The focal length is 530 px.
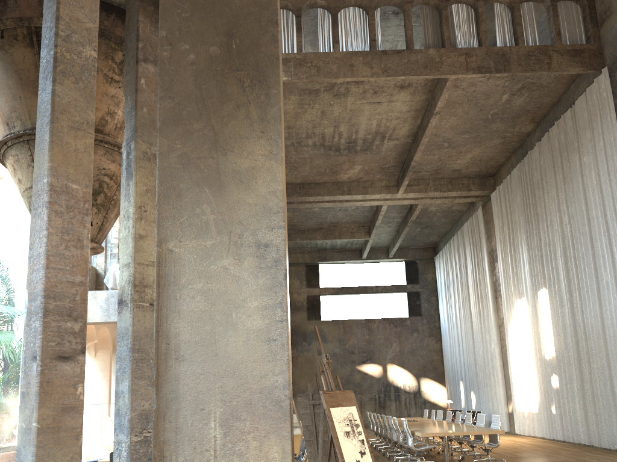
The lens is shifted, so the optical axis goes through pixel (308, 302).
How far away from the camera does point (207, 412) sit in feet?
13.8

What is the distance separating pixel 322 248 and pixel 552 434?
15.8m

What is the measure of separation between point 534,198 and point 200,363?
14432mm

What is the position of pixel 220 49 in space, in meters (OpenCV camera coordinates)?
(-0.80, -2.29, 4.78)

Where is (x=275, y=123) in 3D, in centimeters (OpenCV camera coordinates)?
(-29, -157, 465)

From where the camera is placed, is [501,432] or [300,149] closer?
[501,432]

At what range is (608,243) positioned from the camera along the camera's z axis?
12155 mm

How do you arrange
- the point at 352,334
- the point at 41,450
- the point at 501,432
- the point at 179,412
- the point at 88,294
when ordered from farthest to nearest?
the point at 352,334 → the point at 88,294 → the point at 501,432 → the point at 179,412 → the point at 41,450

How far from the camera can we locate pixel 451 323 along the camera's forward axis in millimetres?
25367

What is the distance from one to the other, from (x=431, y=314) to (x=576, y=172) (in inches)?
603

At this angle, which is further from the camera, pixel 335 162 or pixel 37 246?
pixel 335 162

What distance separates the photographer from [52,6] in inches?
160

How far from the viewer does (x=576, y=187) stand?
1350 centimetres

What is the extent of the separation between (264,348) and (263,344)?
36mm

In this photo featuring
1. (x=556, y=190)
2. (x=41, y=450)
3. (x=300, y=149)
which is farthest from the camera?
(x=300, y=149)

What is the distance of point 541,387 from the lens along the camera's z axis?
15954mm

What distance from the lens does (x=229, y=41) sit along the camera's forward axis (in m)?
4.80

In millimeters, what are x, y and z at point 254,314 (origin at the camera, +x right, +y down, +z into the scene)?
(-442, 102, 4339)

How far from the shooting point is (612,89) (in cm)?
1212

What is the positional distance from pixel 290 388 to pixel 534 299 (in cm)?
1389

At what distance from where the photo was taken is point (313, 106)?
1446 cm

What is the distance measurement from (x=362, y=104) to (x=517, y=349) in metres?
9.44

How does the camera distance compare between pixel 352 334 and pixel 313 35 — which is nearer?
pixel 313 35
